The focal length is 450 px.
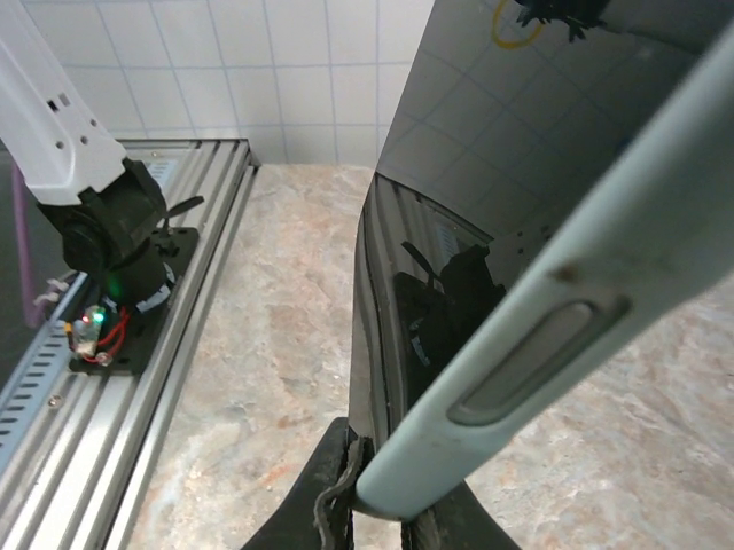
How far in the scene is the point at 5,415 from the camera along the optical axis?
385mm

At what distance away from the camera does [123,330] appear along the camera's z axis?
1.411 feet

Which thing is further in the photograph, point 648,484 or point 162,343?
point 162,343

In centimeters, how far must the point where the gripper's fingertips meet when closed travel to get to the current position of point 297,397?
31.6

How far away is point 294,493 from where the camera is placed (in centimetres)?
6.3

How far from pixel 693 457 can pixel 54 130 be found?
545 mm

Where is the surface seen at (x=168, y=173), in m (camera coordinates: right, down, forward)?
(-0.289, -0.145, 0.634)

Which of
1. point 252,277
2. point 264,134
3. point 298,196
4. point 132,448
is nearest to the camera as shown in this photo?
point 132,448

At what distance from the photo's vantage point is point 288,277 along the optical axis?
0.495 meters

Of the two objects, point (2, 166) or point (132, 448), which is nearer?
point (132, 448)

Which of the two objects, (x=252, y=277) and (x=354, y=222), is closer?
(x=252, y=277)

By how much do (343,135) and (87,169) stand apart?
0.404 m

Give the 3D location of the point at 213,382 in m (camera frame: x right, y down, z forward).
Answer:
(-0.143, 0.097, 0.406)

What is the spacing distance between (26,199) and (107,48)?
0.360 metres

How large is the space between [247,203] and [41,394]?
0.307 meters

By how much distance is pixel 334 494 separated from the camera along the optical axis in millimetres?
63

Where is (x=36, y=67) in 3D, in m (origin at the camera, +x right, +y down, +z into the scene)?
(-0.230, -0.143, 0.305)

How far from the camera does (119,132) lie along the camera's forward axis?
68.6cm

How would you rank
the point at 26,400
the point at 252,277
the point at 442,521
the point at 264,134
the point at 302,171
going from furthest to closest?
the point at 264,134 > the point at 302,171 > the point at 252,277 > the point at 26,400 > the point at 442,521

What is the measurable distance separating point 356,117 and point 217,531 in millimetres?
547

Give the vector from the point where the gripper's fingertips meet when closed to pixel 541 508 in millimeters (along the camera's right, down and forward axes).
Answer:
(124, 138, 235)

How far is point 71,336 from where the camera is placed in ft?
1.378

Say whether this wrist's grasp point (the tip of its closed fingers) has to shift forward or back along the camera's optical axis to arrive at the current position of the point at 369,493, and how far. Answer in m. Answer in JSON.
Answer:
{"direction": "back", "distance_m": 0.025}

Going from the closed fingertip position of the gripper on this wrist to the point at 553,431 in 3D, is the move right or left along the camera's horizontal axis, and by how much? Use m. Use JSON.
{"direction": "right", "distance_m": 0.149}

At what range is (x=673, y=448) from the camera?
0.359 metres

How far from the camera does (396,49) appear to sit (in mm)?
592

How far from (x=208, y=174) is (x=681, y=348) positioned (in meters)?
0.605
